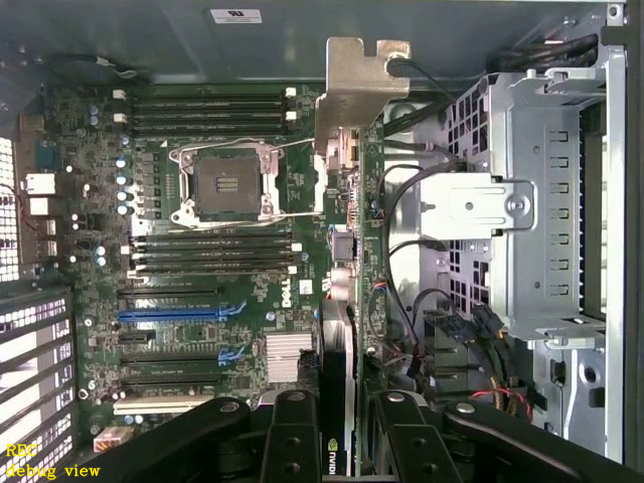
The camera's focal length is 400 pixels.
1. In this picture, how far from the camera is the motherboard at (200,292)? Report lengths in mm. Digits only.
355
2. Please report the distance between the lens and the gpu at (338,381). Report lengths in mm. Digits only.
131
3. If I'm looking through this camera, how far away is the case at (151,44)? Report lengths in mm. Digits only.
285
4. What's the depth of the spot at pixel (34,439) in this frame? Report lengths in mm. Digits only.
303
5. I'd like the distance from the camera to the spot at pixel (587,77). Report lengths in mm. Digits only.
235
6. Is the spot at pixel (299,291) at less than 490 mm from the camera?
Yes
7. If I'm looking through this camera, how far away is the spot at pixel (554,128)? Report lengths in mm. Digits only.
290
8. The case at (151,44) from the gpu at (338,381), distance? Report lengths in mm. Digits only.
278
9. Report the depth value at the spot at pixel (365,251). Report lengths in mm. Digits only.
367
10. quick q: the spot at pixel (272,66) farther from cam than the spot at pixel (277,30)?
Yes
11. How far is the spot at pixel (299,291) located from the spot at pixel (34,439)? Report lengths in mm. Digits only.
237
